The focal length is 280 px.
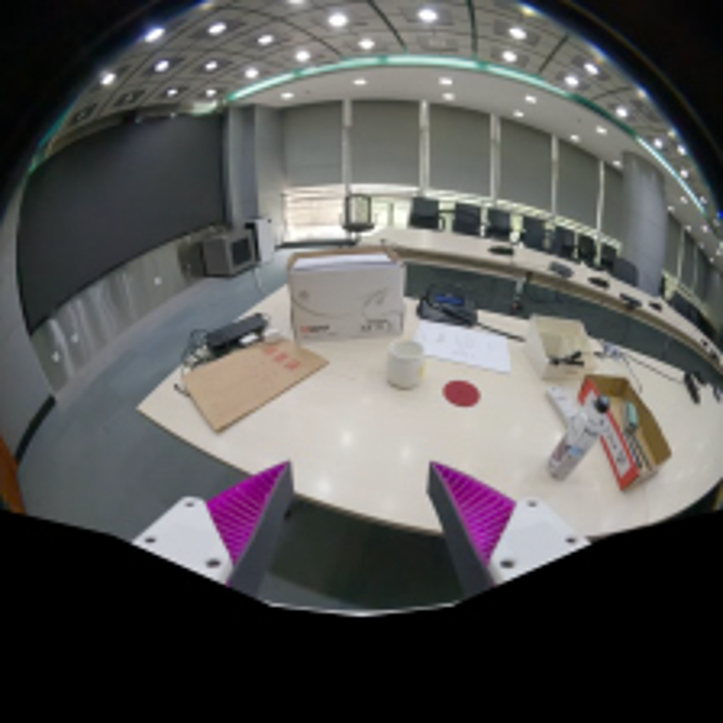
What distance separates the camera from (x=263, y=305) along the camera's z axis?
1.052m

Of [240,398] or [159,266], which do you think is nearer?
[240,398]

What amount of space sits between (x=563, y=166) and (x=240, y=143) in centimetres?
607.9

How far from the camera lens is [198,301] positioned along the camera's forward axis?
3125mm

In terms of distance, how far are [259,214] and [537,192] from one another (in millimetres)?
5241

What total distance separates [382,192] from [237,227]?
2675 millimetres

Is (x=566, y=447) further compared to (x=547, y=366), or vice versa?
(x=547, y=366)

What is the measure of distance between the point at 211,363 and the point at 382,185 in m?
5.028

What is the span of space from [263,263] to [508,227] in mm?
4289

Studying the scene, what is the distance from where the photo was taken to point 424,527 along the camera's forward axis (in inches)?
14.93

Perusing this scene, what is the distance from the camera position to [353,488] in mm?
443

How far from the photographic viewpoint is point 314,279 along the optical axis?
702 mm

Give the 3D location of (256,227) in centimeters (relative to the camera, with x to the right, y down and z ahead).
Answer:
(-164.3, -204.0, 378.3)

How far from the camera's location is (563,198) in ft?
12.664

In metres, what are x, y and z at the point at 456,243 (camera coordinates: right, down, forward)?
(0.781, -0.972, 2.128)

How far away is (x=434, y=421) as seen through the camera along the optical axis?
57.1cm

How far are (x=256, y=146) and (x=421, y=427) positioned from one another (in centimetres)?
492.8

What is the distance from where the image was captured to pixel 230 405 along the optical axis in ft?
1.918

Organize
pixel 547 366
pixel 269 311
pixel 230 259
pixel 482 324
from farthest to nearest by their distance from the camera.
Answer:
pixel 230 259 > pixel 269 311 > pixel 482 324 > pixel 547 366

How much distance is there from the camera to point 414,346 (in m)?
0.665

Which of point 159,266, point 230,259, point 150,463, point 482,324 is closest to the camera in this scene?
point 482,324

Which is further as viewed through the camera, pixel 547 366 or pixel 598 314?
pixel 598 314

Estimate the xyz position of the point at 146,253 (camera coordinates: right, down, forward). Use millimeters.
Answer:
(-2744, -1352, 2561)
